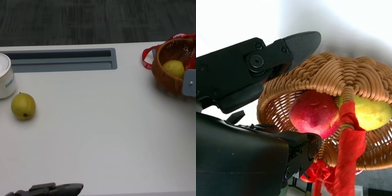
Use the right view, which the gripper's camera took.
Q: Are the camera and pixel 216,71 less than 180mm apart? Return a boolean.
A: True
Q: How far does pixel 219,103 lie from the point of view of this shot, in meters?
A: Looks like 0.075m.
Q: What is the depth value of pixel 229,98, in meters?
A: Roughly 0.077m.
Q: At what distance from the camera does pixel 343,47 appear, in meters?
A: Depth: 0.205m.
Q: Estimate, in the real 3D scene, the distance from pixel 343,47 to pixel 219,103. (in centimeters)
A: They're about 17.5cm apart.
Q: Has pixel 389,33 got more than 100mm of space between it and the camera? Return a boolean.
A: True
